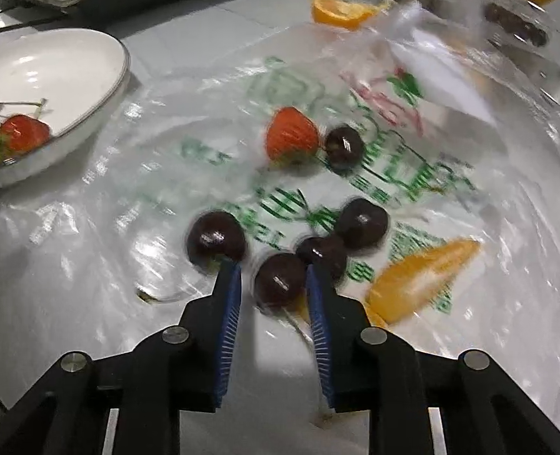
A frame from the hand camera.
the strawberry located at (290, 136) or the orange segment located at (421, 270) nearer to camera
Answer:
The orange segment.
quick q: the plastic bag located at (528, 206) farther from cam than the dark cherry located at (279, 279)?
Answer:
Yep.
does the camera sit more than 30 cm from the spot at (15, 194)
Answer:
Nope.
